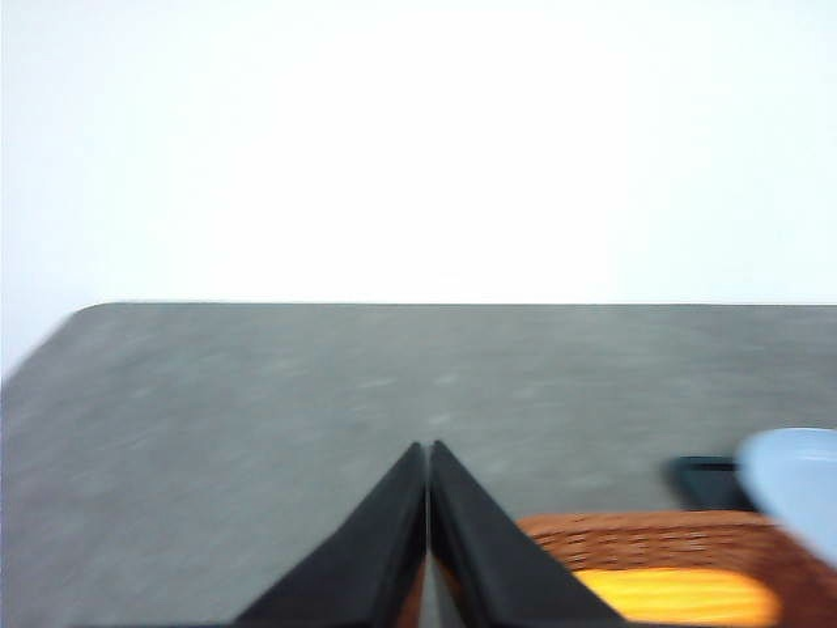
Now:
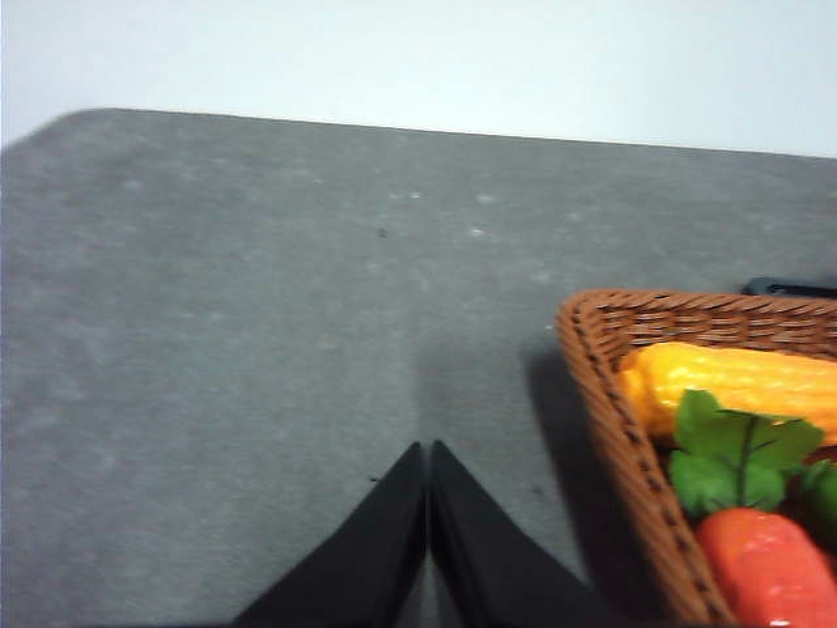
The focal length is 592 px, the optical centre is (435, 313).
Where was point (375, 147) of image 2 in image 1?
[350, 327]
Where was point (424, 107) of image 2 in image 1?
[392, 285]
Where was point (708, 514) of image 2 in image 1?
out of view
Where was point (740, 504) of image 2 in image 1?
out of view
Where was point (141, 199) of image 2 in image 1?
[147, 409]
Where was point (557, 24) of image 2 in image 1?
[501, 216]
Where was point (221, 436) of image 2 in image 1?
out of view
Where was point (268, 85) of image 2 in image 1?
[255, 276]
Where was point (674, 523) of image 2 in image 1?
out of view
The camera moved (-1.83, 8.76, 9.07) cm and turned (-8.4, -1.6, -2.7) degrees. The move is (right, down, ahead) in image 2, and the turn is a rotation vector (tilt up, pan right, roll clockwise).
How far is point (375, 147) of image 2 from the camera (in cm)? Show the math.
Match in image 1: (350, 327)
Lens distortion: small
With the camera's turn undone = (350, 327) rotated by (8.4, 1.6, 2.7) degrees = (368, 236)
Shift in y = 236 - 147 = 89 px
Pixels from centre = 236 - 313 = -77 px
Depth = (focal length * move down - pixels from centre * move ahead) / shift = (592 * 8.76 - (-77) * 9.07) / 89 = (5185.92 - (-698.39)) / 89 = 5884.31 / 89 = 66.1 cm
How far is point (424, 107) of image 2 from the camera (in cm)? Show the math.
Match in image 1: (392, 285)
Lens distortion: small
With the camera's turn undone = (392, 285) rotated by (8.4, 1.6, 2.7) degrees = (411, 195)
Shift in y = 195 - 107 = 88 px
Pixels from centre = 195 - 313 = -118 px
Depth = (focal length * move down - pixels from centre * move ahead) / shift = (592 * 8.76 - (-118) * 9.07) / 88 = (5185.92 - (-1070.26)) / 88 = 6256.18 / 88 = 71.1 cm
